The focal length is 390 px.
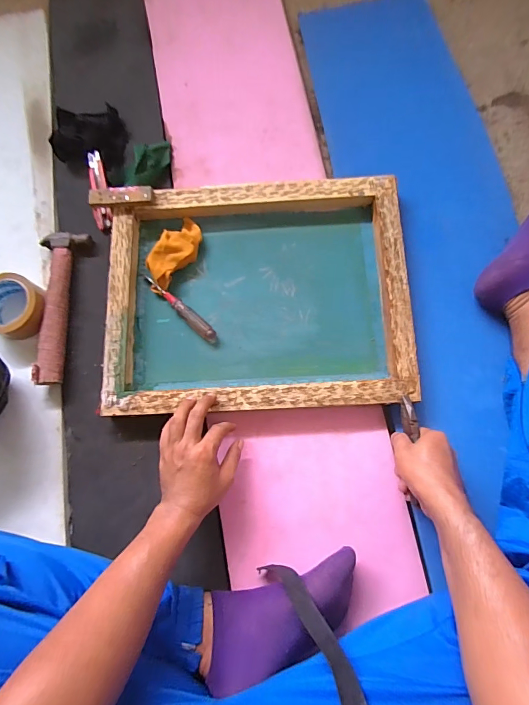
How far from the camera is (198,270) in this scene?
0.650 metres

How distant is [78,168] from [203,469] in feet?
1.847

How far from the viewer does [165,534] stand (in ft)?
1.487

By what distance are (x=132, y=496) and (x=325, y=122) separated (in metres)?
0.707

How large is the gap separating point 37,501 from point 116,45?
79.6 centimetres

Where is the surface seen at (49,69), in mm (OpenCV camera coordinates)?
(-397, -522, 717)

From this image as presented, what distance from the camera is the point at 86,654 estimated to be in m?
0.346

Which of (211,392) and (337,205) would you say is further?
(337,205)

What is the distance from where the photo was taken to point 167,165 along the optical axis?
67.9cm

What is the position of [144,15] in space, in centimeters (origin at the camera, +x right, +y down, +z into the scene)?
(-22.5, -63.5, 73.2)

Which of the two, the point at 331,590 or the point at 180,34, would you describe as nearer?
the point at 331,590

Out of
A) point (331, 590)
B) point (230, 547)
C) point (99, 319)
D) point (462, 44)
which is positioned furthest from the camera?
point (462, 44)

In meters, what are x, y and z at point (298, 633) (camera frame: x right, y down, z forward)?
(0.042, 0.346, 0.478)

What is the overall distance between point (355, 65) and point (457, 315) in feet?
1.628

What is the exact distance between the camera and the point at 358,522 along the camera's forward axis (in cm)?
55.3

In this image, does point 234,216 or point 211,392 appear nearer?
point 211,392

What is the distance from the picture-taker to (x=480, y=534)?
39.8 cm

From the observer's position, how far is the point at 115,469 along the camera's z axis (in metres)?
0.590

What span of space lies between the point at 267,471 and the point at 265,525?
7.5 centimetres

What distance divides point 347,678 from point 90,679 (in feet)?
0.812

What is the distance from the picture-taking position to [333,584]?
0.486 meters

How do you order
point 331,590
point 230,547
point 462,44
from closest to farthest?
1. point 331,590
2. point 230,547
3. point 462,44

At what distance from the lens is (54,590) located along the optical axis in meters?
0.454
